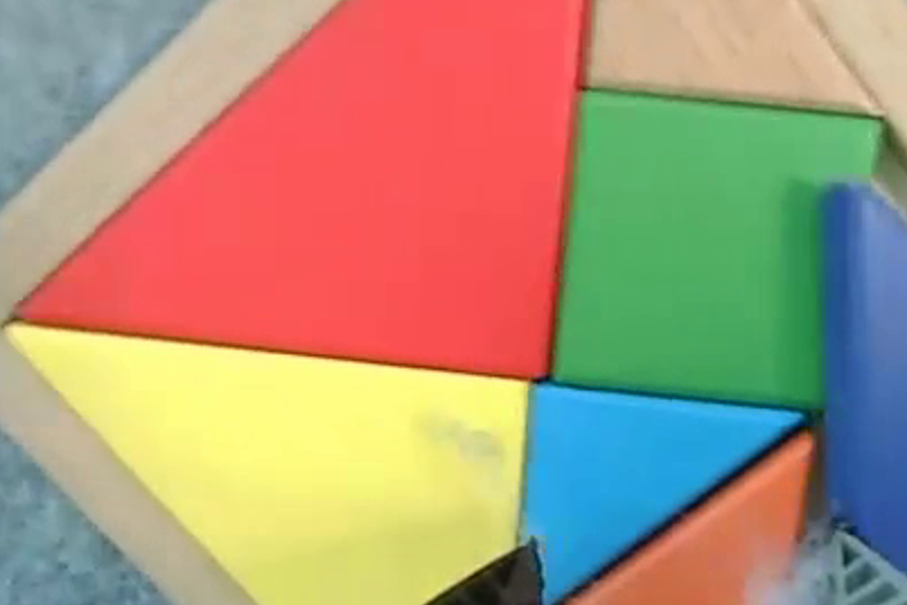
Prompt: how wide would u say the green square is
Response: ~3.0 centimeters

Prompt: Can you estimate how far the small light blue triangle at (632, 470) is from the big yellow triangle at (287, 470)?
Response: ~4.6 centimeters

Prompt: distance from camera to the big yellow triangle at (287, 470)?
Response: ~13.4 centimeters

